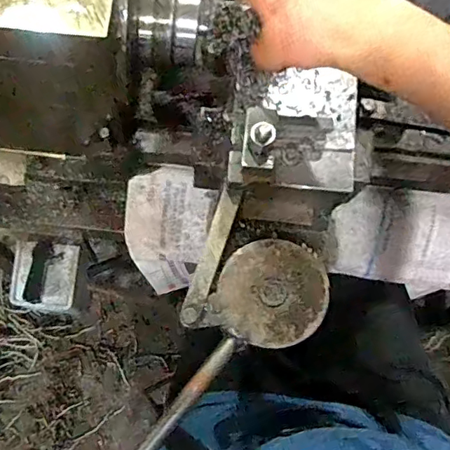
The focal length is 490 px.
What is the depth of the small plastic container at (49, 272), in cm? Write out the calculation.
Endpoints: (49, 241), (39, 312)
Real size ≈ 10.0 cm
Size in the image = √((49 − 39)² + (312 − 241)²) = 72 px
Depth = focal length × real size / size in the image = 490 × 10.0 / 72 = 68.1 cm
